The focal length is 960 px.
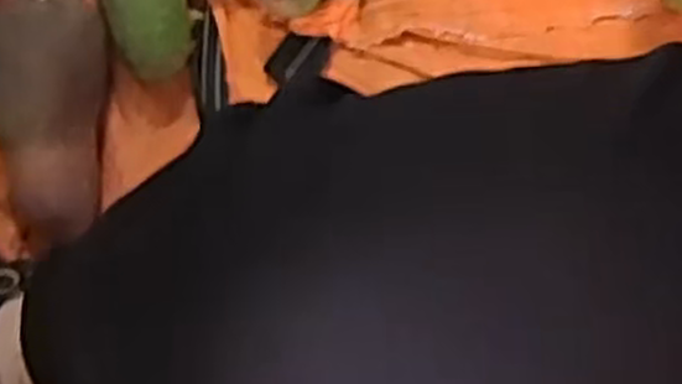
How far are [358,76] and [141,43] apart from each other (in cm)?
15.5

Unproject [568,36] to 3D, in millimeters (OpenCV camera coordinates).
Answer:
(167, -114, 694)

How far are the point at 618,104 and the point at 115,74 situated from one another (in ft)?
1.517

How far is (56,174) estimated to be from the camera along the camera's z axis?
24.13 inches

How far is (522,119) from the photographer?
259 millimetres

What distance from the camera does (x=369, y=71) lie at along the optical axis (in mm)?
696

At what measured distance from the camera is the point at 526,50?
69.0cm

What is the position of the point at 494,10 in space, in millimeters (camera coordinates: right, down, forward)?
(113, -134, 698)

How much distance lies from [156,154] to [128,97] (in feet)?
0.146

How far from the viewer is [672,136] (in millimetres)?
264

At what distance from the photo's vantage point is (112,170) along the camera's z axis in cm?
67.3

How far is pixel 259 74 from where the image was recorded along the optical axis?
68.3cm

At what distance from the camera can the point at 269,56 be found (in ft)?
2.266

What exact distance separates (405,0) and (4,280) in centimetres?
33.9

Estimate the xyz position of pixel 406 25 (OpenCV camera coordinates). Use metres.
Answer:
(0.048, -0.122, 0.698)

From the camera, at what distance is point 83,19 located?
0.619 meters
